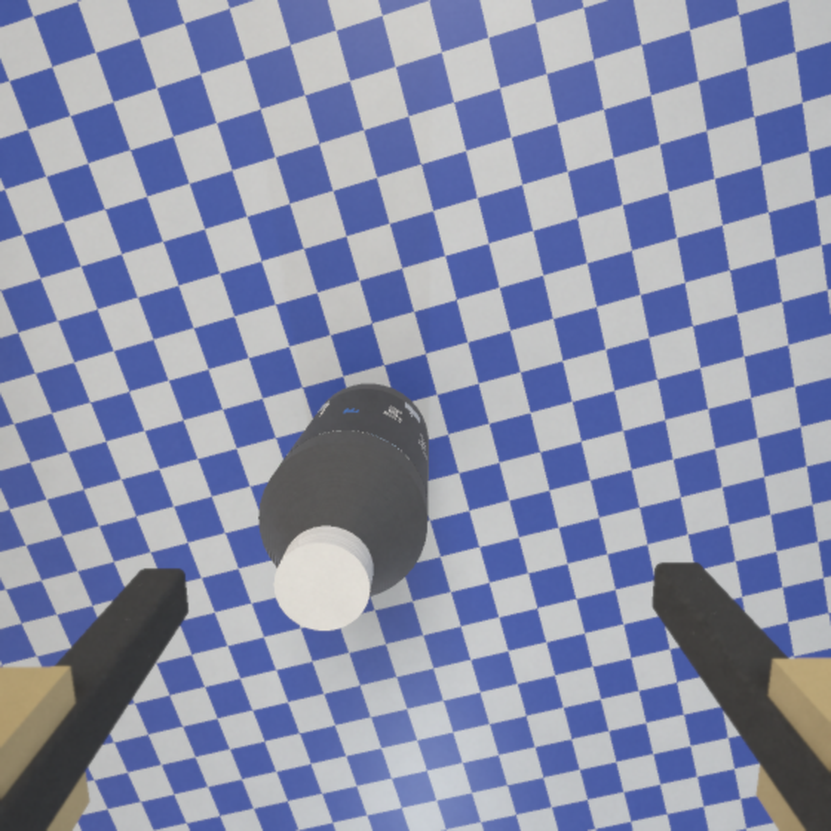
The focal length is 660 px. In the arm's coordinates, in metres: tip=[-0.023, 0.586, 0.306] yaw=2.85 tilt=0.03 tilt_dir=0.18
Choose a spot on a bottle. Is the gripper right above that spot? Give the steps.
Bottle: at (347, 506)
Going straight down, the gripper lands at: (426, 378)
Error right in the picture ≈ -0.027 m
Error up in the picture ≈ -0.018 m
Picture right, in the arm's axes = (cos(yaw), sin(yaw)) = (cos(2.85), sin(2.85)) = (-0.958, 0.287)
Picture up, in the arm's axes = (-sin(yaw), cos(yaw)) = (-0.287, -0.958)
Move = error right × picture right + error up × picture up = -0.027 × (-0.958, 0.287) + (-0.018) × (-0.287, -0.958) = (0.031, 0.009) m
Target = tip + move = (-0.023, 0.586) + (0.031, 0.009) = (0.008, 0.595) m
Distance to move = √(0.031² + 0.009²) = 0.032 m
Lined up (within 0.02 m)? 0.032 ≥ 0.02, so no
